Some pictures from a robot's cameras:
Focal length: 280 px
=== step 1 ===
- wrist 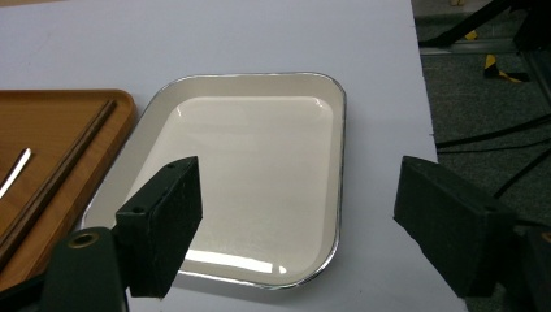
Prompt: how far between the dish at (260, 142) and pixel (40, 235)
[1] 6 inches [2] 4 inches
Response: 1

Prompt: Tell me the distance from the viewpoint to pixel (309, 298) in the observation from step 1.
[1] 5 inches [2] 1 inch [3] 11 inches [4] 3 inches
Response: 1

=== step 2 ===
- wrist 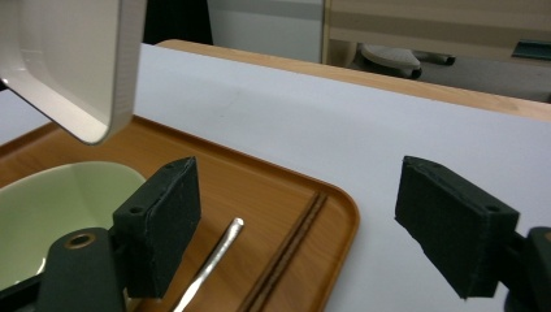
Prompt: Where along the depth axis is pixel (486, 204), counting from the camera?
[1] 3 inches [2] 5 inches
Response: 1

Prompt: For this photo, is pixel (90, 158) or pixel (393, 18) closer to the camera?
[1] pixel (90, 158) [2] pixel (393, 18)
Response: 1

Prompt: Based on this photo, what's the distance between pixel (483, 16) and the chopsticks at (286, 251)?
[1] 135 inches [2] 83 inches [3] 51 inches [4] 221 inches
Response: 3

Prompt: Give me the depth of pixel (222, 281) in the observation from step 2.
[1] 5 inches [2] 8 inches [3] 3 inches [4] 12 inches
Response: 2

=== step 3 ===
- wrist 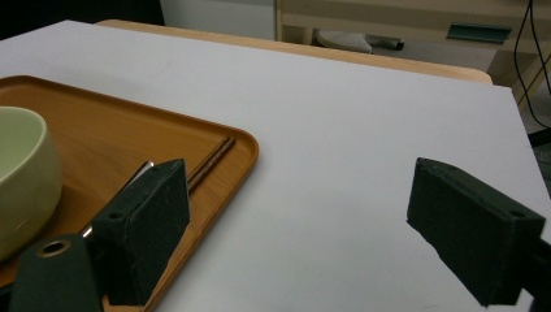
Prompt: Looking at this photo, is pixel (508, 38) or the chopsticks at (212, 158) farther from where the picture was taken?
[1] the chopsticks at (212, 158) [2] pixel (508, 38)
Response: 2

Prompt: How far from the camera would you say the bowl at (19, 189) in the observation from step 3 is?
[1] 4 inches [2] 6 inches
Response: 2

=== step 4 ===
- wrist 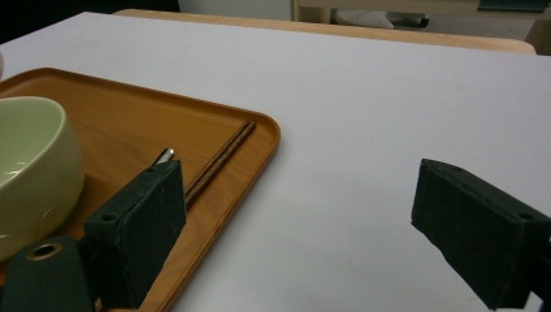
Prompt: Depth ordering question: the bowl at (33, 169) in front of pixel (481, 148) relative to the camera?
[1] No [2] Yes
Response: 2

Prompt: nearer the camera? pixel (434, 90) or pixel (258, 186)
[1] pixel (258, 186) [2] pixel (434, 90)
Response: 1

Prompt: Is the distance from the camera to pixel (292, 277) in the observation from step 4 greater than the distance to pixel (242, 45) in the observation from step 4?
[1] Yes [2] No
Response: 2

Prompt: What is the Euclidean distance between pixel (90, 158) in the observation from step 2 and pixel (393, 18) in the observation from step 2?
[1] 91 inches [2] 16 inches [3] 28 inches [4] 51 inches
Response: 4

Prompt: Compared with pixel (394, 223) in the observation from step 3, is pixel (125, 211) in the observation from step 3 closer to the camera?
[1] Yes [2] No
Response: 1

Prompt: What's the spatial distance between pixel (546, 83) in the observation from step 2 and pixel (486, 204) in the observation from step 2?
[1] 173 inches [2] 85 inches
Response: 2

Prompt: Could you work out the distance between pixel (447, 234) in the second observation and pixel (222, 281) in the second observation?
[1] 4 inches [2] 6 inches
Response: 2

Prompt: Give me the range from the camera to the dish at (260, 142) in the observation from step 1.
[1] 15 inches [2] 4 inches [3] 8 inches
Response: 3

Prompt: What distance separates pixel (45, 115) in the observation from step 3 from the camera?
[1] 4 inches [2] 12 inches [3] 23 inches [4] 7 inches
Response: 2

